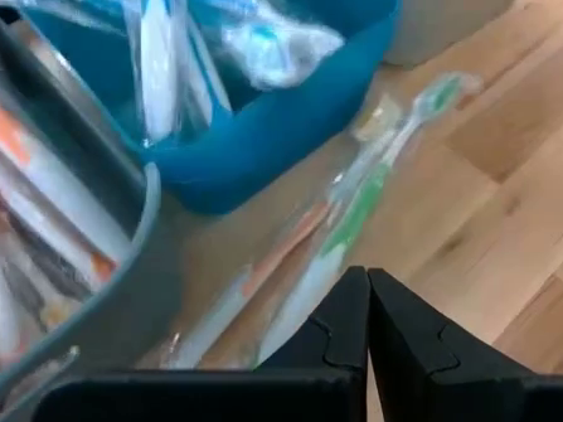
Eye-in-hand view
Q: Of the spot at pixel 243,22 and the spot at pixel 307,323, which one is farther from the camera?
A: The spot at pixel 243,22.
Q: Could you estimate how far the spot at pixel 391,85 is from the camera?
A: 22.6 cm.
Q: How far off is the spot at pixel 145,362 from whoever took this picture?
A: 16.7 cm.
